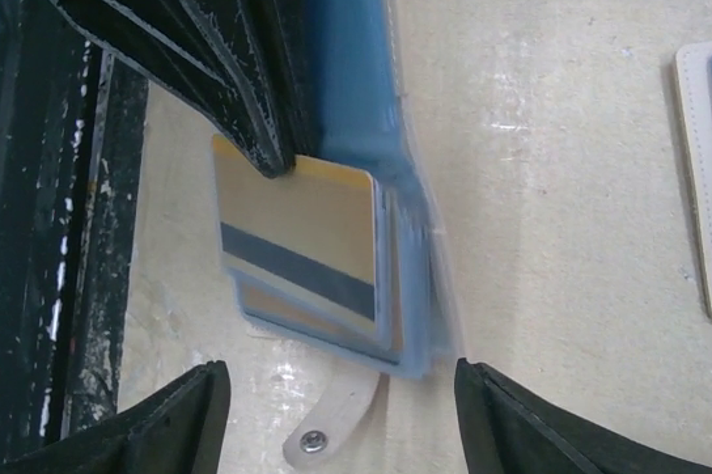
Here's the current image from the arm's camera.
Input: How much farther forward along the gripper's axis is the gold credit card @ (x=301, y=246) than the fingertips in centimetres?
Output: Around 6.2 centimeters.
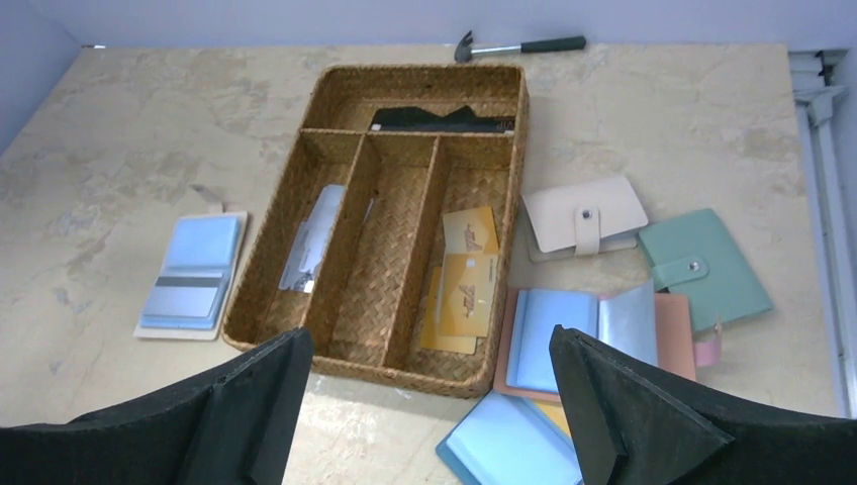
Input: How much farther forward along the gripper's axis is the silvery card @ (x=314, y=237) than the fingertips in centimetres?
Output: Around 29.5 centimeters.
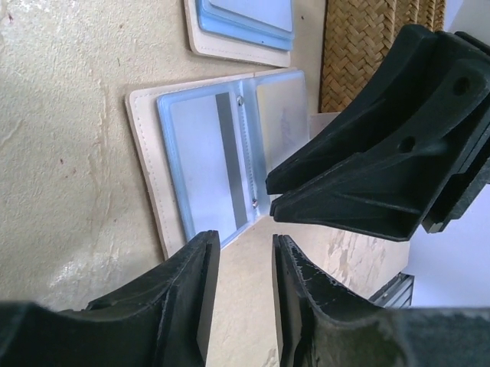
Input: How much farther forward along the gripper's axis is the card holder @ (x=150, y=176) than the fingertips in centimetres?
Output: Around 3.0 centimeters.
